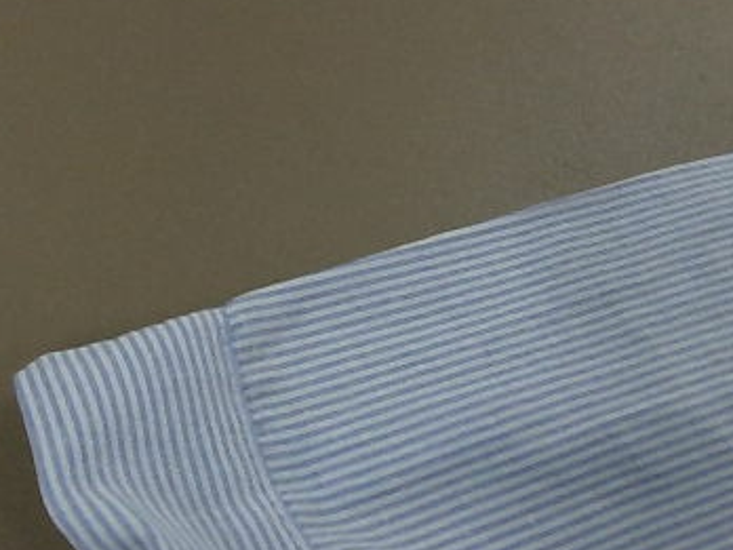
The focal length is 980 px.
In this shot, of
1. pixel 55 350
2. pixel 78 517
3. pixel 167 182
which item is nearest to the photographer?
pixel 78 517

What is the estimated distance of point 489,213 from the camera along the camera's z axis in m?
0.23

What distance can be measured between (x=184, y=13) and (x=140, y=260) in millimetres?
73

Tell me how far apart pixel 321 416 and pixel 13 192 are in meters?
0.08

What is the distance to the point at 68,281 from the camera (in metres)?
0.20

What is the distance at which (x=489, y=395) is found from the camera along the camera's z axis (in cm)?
20.8

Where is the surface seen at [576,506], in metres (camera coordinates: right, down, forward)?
(0.041, 0.046, 0.202)

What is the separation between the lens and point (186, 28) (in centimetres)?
24.1

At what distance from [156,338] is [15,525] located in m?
0.04

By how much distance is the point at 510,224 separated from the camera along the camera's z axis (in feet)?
0.77

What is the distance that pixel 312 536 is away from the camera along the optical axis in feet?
0.60

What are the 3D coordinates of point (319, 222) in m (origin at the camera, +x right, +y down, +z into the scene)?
(-0.011, -0.012, 0.222)

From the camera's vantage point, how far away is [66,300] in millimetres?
198

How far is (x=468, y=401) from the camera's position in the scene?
20.6cm

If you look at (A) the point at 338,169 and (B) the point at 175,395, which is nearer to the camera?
(B) the point at 175,395

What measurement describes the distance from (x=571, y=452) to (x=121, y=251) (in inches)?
4.05

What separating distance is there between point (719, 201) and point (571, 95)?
45mm

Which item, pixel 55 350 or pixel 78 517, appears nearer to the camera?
pixel 78 517

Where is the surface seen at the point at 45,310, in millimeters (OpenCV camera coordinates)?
(-66, 7, 196)

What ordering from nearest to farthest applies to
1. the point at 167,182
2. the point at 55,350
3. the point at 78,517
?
the point at 78,517 < the point at 55,350 < the point at 167,182

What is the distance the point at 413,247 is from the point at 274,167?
0.04 meters

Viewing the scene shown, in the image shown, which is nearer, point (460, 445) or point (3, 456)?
point (3, 456)

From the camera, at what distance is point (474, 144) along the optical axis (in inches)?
9.62
